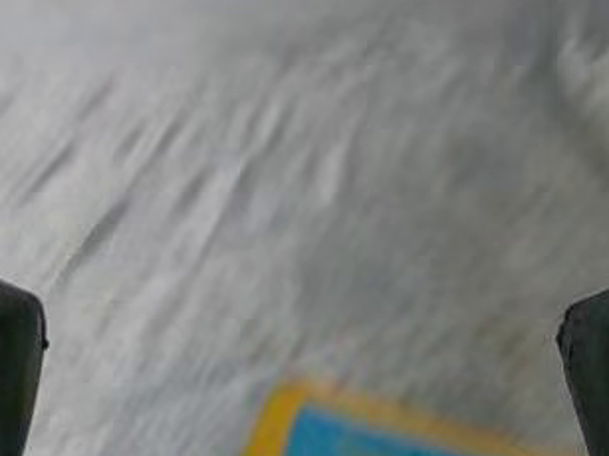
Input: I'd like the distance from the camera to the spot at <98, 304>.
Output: approximately 45.5 centimeters
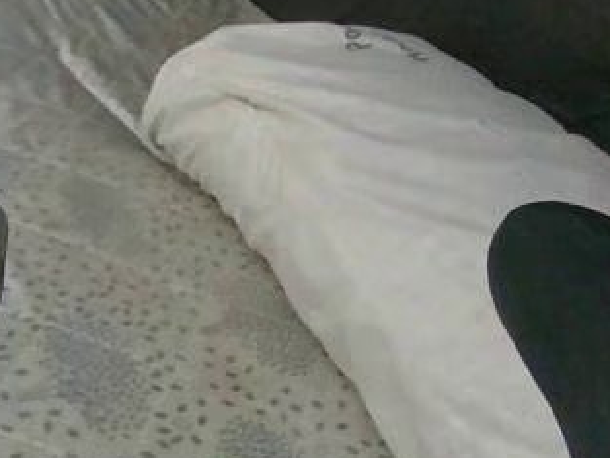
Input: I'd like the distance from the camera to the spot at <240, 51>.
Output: approximately 72.6 centimeters
